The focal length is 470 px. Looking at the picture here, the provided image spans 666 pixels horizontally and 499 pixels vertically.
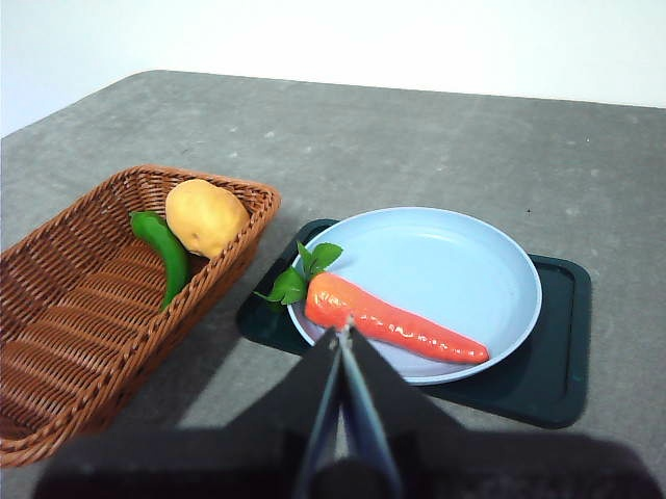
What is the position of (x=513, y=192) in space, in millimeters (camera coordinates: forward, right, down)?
(502, 184, -59)

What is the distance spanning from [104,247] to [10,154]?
38.3 cm

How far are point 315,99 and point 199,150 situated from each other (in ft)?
0.696

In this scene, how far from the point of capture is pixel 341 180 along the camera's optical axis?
0.556 m

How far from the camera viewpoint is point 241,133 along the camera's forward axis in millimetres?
681

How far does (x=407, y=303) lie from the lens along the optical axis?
0.382 metres

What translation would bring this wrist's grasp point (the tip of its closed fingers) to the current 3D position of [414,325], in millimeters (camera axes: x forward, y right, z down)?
(205, 50, 25)

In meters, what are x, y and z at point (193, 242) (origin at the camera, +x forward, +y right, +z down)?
(0.411, -0.130, -0.005)

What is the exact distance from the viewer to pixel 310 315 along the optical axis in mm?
352

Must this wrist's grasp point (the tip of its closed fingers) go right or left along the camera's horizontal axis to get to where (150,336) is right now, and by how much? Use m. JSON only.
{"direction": "left", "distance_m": 0.126}

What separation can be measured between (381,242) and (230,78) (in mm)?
584

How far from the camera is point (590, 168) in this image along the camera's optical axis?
52.3 centimetres

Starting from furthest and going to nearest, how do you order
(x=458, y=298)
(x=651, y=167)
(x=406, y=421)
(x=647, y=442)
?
(x=651, y=167) → (x=458, y=298) → (x=647, y=442) → (x=406, y=421)

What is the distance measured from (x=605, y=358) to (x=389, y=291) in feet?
0.536

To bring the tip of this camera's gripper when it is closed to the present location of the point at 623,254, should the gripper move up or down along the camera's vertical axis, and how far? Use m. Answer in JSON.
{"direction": "up", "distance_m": 0.024}

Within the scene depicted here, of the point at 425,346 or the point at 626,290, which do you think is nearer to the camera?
the point at 425,346

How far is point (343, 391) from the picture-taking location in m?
0.115

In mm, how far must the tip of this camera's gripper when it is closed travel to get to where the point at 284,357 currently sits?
249

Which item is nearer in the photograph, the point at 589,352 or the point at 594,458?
the point at 594,458

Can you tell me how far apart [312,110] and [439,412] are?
68.3 cm

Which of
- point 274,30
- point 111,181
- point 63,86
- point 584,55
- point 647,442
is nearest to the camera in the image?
point 647,442

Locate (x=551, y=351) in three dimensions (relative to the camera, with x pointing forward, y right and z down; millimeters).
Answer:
(336, 149, 74)

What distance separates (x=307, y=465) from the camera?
3.04 inches

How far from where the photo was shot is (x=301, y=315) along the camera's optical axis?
360 millimetres

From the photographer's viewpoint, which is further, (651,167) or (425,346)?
(651,167)

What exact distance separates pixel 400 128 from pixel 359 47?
0.191 m

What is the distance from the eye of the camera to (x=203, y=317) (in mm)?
401
